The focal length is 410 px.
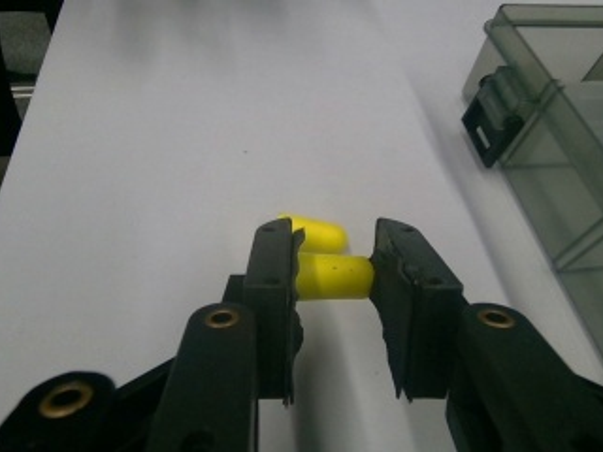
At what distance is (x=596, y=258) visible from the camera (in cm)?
12.5

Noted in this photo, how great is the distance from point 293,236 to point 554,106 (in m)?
0.103

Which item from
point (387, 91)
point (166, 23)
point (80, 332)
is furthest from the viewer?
point (166, 23)

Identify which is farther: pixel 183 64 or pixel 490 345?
pixel 183 64

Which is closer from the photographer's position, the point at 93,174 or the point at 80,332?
the point at 80,332

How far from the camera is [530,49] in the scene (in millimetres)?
145

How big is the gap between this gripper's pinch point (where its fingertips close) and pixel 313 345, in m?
0.030

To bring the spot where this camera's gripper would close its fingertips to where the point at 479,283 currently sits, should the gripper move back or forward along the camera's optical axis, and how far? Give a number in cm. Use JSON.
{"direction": "forward", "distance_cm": 2.7}

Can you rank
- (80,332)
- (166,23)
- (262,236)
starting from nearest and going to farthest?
(262,236)
(80,332)
(166,23)

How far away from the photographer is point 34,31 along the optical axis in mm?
1478

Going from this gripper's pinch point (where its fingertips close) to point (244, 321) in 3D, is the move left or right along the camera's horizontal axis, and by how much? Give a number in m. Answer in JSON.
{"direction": "left", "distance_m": 0.018}

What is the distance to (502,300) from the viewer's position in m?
0.137

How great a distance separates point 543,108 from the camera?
0.139 meters

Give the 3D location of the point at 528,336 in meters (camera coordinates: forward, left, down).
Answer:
(0.065, -0.036, 0.018)

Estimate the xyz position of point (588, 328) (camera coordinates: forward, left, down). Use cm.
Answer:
(13.2, -9.3, 3.3)

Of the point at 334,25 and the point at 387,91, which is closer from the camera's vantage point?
the point at 387,91

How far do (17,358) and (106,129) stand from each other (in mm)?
95

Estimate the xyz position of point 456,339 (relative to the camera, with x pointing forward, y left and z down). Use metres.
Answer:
(0.071, -0.027, 0.020)

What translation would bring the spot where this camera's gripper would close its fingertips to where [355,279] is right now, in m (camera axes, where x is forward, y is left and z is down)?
(-0.015, -0.005, 0.004)

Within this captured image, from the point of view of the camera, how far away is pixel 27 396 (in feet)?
0.183

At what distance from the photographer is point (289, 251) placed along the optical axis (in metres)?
0.088

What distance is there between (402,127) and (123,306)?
13.3 cm

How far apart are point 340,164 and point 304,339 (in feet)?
0.243

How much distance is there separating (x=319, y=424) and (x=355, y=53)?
0.176 m

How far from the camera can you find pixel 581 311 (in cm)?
13.4

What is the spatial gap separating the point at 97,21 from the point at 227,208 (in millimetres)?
144

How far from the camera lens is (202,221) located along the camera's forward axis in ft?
0.480
